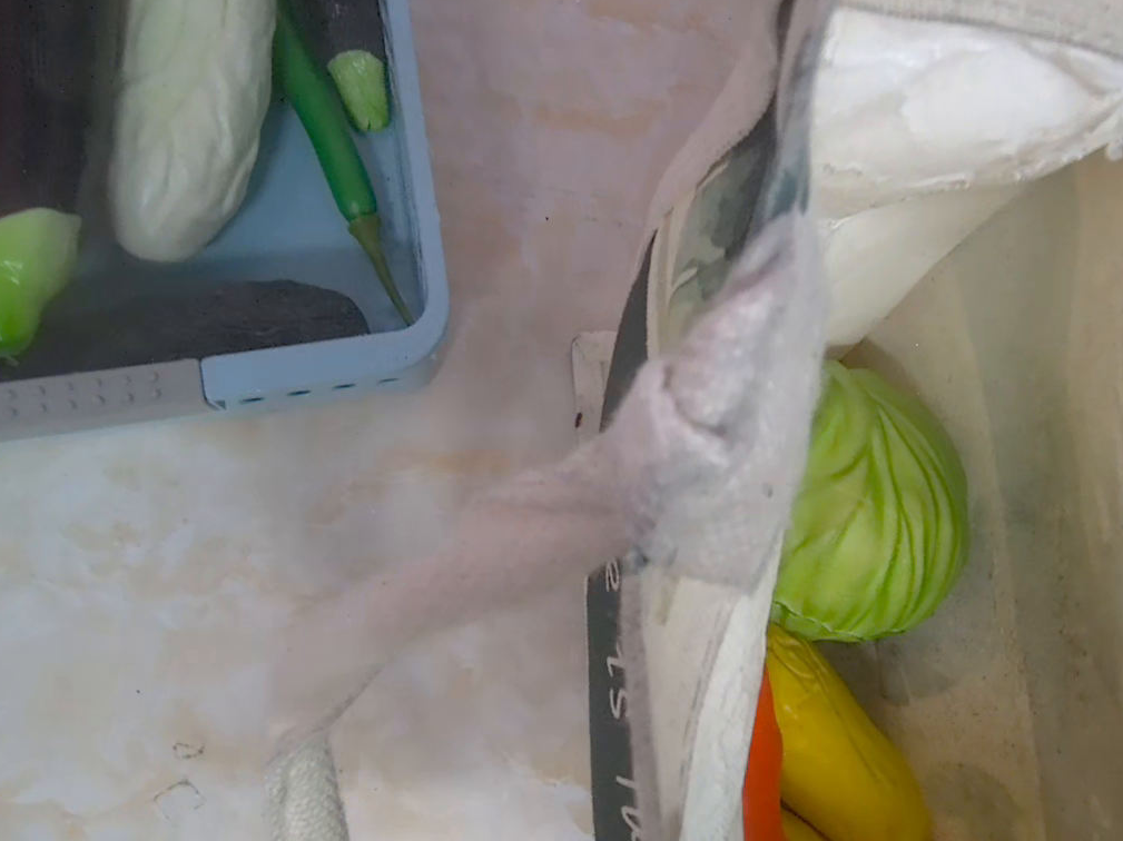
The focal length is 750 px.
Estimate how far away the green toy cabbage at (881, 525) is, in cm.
19.9
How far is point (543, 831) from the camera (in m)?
0.279
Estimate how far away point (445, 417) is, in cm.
28.9
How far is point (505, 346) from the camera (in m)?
0.298
